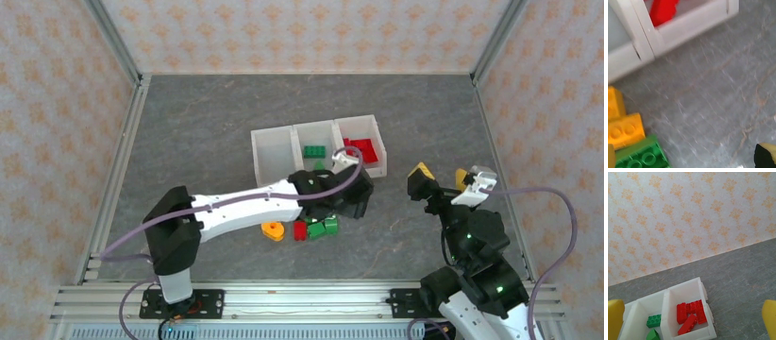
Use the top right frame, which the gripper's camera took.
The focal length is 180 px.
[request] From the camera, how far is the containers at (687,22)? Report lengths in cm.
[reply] About 20.1 centimetres.
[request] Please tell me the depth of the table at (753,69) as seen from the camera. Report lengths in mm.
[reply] About 247 millimetres.
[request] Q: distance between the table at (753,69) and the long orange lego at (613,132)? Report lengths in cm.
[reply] About 19.6 centimetres.
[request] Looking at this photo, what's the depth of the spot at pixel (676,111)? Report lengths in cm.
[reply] About 21.8 centimetres.
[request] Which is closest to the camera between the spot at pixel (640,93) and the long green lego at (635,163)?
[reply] The long green lego at (635,163).
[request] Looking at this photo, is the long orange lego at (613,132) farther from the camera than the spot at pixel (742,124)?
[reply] No.
